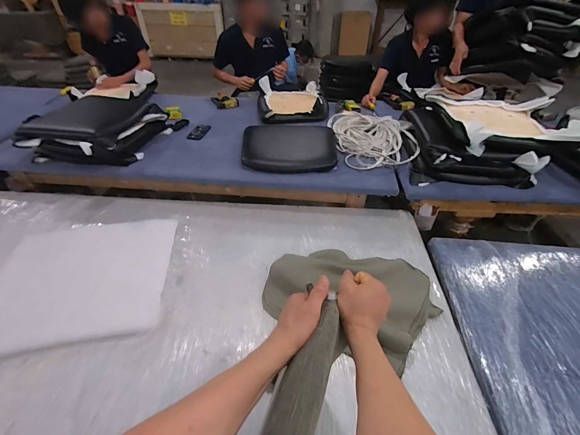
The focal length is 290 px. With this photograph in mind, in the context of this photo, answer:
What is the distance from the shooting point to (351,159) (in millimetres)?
1350

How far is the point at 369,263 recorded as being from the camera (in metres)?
1.02

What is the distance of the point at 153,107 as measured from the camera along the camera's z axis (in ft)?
4.98

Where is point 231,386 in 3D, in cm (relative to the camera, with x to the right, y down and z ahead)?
(-7.3, 21.1, 36.0)

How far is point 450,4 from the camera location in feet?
5.75

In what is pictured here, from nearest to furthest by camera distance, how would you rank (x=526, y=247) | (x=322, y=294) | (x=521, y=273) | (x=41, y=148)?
(x=322, y=294), (x=521, y=273), (x=526, y=247), (x=41, y=148)

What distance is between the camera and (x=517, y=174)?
47.13 inches

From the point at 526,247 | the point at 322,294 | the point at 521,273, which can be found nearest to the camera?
the point at 322,294

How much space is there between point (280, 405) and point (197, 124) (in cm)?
157.8

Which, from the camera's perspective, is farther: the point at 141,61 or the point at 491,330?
the point at 141,61

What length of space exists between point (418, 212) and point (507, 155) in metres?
0.40

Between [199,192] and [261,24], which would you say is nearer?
[199,192]

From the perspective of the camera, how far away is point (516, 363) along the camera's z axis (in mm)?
805

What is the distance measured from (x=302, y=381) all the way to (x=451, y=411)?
0.58m

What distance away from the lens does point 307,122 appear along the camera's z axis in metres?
1.64

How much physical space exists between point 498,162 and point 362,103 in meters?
0.94

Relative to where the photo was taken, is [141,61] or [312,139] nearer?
[312,139]

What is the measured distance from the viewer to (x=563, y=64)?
152.6 cm

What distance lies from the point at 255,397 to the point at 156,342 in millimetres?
597

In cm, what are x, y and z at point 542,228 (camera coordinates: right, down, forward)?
(166.6, 7.3, 190.7)

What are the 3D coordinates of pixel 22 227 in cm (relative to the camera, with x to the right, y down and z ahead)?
(-109.4, 4.2, 117.8)

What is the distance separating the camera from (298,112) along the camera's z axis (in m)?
1.70

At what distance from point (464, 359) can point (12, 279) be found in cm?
143.5
